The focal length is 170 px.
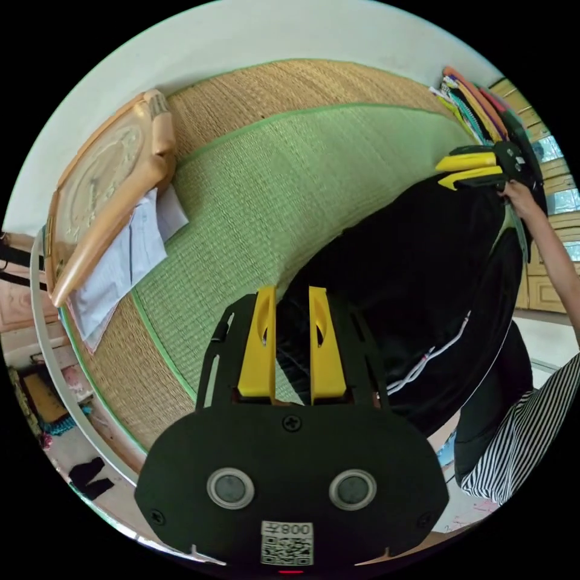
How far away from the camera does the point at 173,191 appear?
0.188m

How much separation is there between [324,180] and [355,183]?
51mm

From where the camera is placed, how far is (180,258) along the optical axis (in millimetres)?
204

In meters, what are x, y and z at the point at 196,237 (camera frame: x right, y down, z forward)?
(-0.133, -0.080, 0.205)

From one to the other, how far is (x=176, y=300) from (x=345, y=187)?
0.299m

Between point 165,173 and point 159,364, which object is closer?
point 165,173

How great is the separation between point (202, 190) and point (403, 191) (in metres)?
0.331

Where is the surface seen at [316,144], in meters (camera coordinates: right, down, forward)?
(0.038, -0.247, 0.212)

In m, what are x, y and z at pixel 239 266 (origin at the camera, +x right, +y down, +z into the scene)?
(-0.070, -0.037, 0.213)

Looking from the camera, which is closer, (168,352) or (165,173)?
(165,173)

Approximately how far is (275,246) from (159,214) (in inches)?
7.03

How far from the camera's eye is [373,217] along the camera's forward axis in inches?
8.92

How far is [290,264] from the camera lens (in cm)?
22.0

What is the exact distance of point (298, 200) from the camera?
0.216m

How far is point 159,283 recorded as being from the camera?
0.202 m

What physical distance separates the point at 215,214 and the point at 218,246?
0.155ft

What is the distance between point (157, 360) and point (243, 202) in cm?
27.6

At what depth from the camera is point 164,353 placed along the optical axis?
207mm

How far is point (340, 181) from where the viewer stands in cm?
22.0

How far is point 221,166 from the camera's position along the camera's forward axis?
7.90 inches
